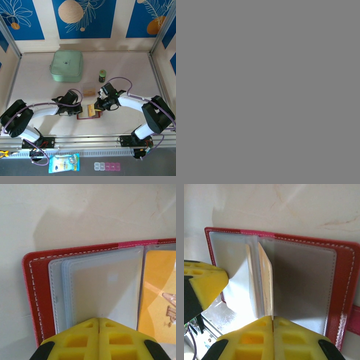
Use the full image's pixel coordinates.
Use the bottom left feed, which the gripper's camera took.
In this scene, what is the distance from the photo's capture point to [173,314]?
0.12 m

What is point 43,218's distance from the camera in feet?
0.23

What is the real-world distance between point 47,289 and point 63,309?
0.02m

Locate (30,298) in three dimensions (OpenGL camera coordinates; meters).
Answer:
(-0.029, -0.013, -0.074)

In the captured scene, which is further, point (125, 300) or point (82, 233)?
point (125, 300)

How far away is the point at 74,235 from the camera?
8.0 cm

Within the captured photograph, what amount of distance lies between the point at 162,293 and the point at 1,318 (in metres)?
0.11

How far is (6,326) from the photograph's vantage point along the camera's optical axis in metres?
0.08

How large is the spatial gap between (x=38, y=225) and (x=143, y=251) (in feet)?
0.25

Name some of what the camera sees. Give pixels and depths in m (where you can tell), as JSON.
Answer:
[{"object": "clear pocket leaves", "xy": [104, 290]}, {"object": "orange VIP card", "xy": [174, 301], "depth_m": 0.115}]

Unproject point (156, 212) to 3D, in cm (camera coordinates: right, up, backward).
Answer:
(5.3, 4.6, -10.8)

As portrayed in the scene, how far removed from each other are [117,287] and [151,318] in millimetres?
53

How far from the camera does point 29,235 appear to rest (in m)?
0.07

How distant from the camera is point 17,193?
0.06m

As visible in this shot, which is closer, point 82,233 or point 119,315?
point 82,233

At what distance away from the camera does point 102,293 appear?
9.1cm

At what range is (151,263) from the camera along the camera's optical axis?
0.353 feet
